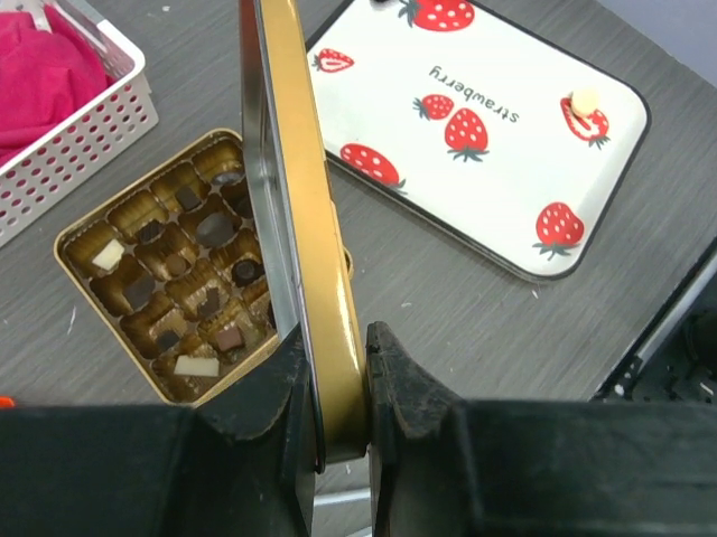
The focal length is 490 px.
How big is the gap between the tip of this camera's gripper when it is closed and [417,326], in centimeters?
30.0

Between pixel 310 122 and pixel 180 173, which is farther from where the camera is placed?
pixel 180 173

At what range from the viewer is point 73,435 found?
3.3 centimetres

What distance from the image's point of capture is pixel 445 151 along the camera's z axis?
50.1 cm

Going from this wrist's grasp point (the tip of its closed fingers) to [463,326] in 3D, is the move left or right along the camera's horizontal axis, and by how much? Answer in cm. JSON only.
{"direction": "right", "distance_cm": 10.1}

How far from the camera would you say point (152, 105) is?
17.95 inches

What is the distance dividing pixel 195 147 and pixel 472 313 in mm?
290

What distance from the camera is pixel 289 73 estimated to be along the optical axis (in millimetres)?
124

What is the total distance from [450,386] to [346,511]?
0.444 feet

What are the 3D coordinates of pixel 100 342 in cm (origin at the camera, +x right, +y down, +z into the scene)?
(-22.3, 6.4, 41.2)

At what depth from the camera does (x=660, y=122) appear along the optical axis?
0.541 meters

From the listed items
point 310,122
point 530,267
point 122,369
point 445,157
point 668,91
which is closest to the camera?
point 310,122

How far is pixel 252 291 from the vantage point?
41.9cm

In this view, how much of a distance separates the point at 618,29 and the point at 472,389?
472mm

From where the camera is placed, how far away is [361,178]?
477mm

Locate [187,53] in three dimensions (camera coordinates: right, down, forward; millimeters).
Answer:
(-184, -232, 516)

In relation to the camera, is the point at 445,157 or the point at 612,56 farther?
the point at 612,56

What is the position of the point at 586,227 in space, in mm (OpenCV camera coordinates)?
(222, -40, 474)

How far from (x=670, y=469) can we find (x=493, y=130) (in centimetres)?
52.2

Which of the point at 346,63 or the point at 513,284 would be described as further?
the point at 346,63

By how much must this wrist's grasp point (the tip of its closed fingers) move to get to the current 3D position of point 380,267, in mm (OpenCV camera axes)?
(26, -19, 308)

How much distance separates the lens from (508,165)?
0.502 metres

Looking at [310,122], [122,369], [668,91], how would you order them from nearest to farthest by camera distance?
[310,122], [122,369], [668,91]

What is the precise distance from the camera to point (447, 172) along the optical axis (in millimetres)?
492

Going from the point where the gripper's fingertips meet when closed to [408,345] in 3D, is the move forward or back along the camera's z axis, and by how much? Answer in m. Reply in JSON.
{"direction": "forward", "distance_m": 0.286}

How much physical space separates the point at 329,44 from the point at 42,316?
0.396m

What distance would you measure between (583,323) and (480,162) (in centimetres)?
18.7
